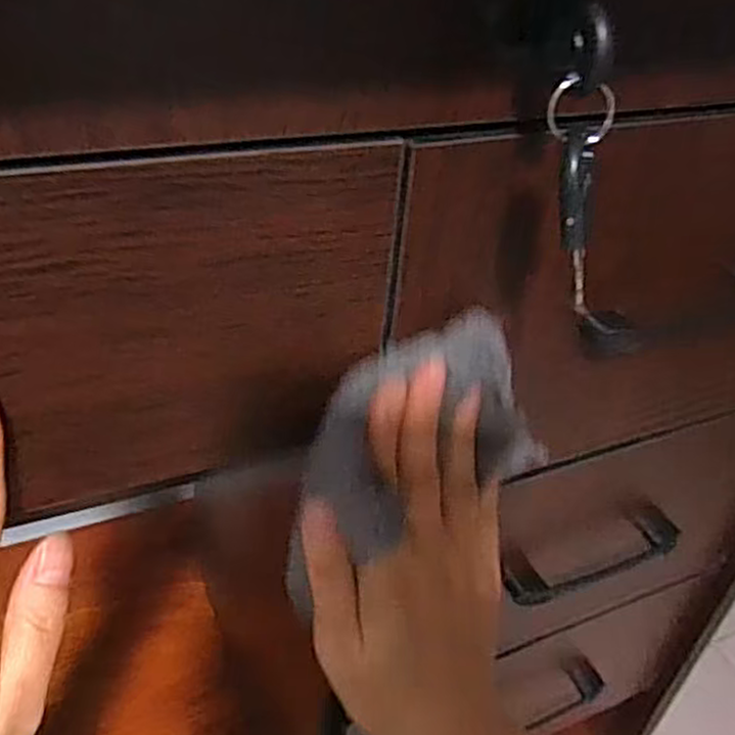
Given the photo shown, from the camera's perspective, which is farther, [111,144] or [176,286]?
[176,286]

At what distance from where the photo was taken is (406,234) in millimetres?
248

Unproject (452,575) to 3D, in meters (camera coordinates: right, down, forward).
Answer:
(0.034, 0.082, 0.302)

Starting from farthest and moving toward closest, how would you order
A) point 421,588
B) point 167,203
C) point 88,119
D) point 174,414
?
point 421,588 > point 174,414 > point 167,203 > point 88,119

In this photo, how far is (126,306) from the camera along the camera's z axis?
8.98 inches

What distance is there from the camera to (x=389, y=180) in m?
0.233

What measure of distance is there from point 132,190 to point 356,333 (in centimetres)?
8.8

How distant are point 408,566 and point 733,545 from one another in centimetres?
34.7

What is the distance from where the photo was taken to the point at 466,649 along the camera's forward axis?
0.299 meters

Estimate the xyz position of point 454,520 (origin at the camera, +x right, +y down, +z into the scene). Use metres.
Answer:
(0.035, 0.061, 0.306)

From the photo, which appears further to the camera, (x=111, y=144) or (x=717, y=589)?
(x=717, y=589)

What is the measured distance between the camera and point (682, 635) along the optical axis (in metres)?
0.597

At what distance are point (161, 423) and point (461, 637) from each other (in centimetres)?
14.3

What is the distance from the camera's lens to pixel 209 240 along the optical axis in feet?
0.732

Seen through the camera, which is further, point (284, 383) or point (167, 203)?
point (284, 383)

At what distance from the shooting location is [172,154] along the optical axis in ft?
0.661

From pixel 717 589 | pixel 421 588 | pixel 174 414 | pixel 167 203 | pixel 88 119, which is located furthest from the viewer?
pixel 717 589

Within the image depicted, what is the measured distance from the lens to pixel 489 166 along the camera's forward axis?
24.5cm

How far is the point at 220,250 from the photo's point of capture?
22.6cm

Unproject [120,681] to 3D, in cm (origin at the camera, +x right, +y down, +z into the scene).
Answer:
(-24.4, 31.1, 77.3)

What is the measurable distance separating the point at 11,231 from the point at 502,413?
0.183 meters

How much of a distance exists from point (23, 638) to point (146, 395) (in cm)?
8.3

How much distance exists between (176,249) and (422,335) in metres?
0.093
